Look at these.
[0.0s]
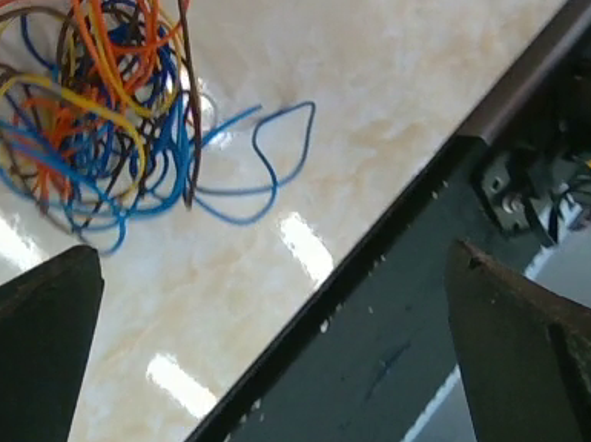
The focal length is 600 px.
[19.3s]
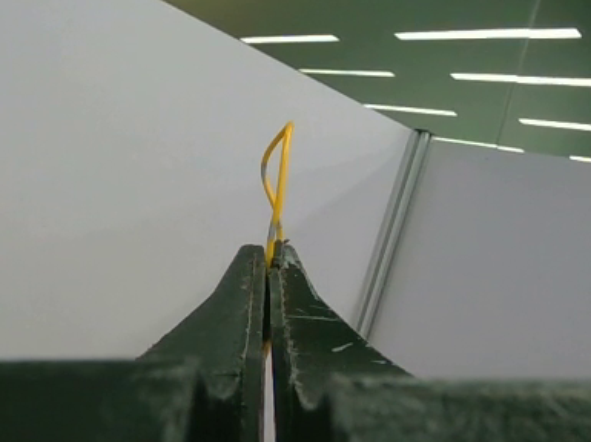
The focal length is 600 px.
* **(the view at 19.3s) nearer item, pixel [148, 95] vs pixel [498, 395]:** pixel [498, 395]
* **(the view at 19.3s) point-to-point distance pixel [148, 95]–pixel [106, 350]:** 32.3 cm
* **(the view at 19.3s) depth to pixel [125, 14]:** 65.4 cm
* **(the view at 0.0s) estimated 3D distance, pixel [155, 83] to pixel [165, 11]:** 3.2 cm
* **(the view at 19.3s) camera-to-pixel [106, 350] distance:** 75.4 cm
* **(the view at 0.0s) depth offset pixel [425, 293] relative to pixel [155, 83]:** 14.8 cm
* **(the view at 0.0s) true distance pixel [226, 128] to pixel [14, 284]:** 16.5 cm
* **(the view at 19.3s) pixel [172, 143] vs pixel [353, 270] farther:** pixel [353, 270]
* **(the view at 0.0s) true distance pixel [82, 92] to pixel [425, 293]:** 24.3 cm
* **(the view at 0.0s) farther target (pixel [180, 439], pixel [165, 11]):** pixel [180, 439]
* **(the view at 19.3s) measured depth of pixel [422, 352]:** 106.3 cm
